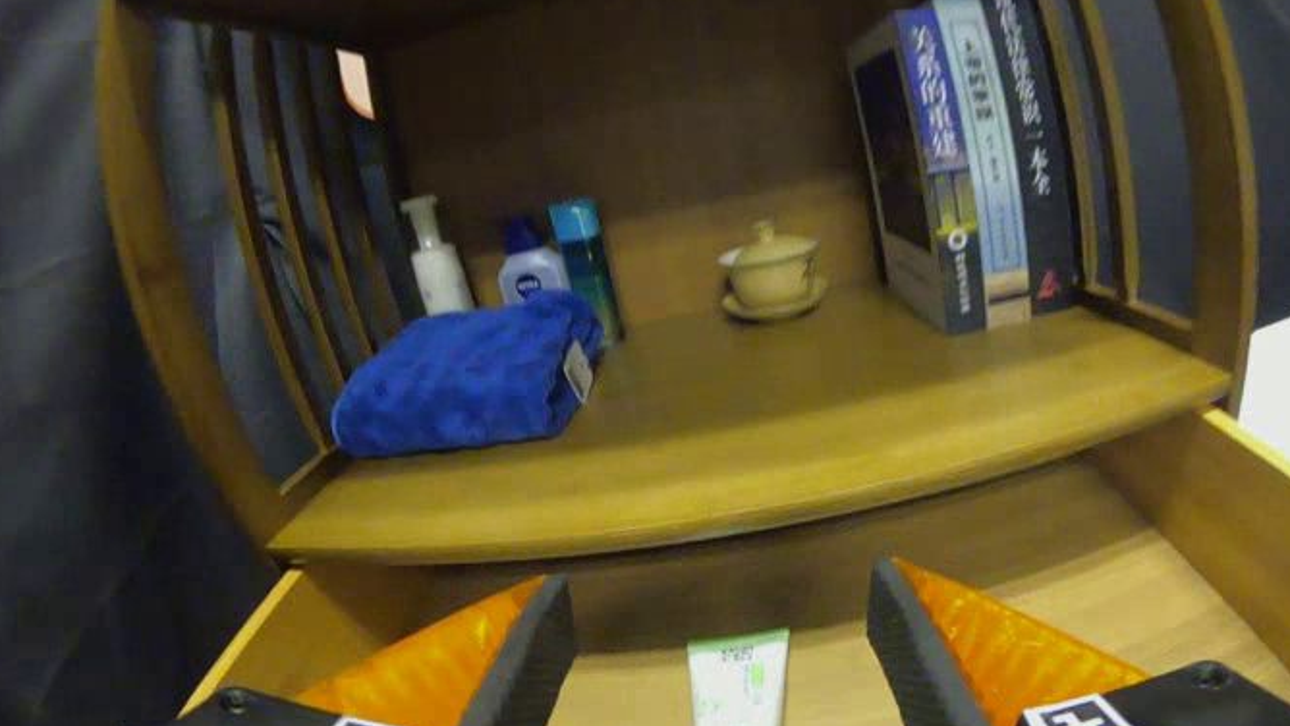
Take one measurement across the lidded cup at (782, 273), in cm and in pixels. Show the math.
Real size ~ 8.5 cm
Edges: (723, 273), (821, 273)
Size in pixels = 821 - 723 = 98 px
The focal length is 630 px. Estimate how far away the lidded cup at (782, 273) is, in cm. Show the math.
Depth = focal length * real size / size in pixels = 630 * 8.5 / 98 = 54.6 cm
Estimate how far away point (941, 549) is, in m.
0.38
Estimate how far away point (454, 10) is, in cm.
49.0
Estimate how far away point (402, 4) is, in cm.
43.4
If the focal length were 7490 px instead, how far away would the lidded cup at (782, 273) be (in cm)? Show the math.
Depth = focal length * real size / size in pixels = 7490 * 8.5 / 98 = 649.6 cm
